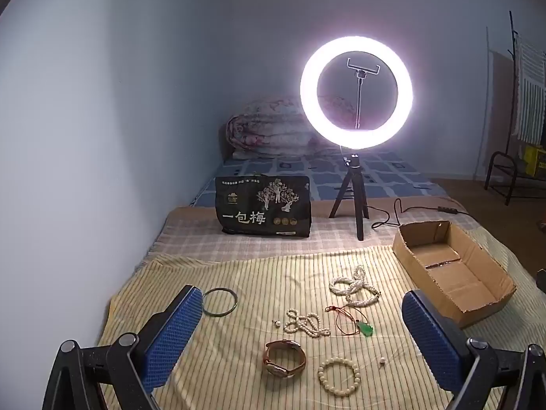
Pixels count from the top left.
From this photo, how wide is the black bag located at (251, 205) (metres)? The black bag located at (251, 205): about 0.143 m.
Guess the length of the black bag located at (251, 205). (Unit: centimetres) About 23.7 cm.
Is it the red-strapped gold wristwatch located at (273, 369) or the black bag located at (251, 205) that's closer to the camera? Pretty sure it's the red-strapped gold wristwatch.
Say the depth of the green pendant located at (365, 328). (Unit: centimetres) That's 35.4 cm.
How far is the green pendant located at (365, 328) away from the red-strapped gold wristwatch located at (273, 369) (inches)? approx 6.3 in
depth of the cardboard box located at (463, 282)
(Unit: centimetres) I'd say 41.2 cm.
